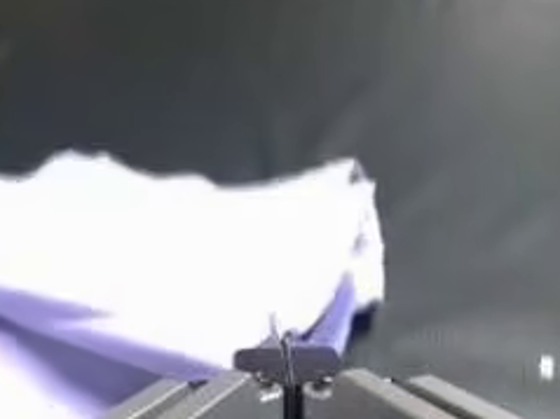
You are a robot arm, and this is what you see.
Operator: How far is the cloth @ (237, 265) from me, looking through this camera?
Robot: about 29.6 cm
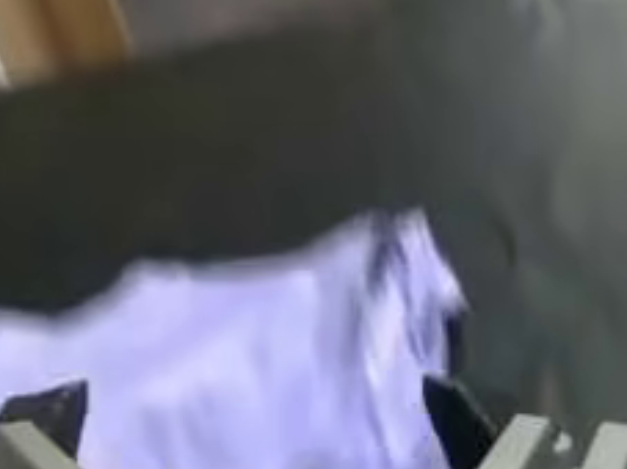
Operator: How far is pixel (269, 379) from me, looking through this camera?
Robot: about 33.9 cm
